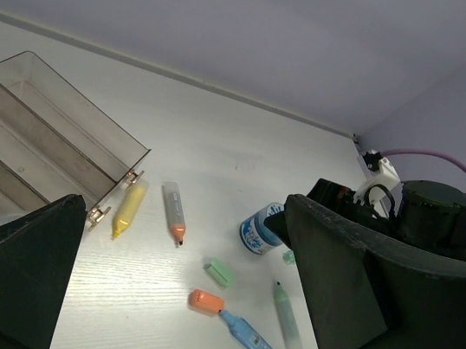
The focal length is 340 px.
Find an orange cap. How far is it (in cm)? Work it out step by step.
Pixel: (201, 300)
Edges: (189, 296), (223, 308)
Apparent size = sqrt((223 - 189)^2 + (308 - 296)^2) = 36 px
Actual size ≈ 5.0 cm
Depth = focal length * actual size / apparent size = 340 * 5.0 / 36 = 47.2 cm
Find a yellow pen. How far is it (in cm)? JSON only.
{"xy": [136, 192], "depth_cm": 49.8}
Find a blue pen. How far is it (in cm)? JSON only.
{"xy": [242, 331], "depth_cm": 46.3}
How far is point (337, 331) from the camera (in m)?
0.098
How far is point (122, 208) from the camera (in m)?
0.477
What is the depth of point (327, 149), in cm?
85.9
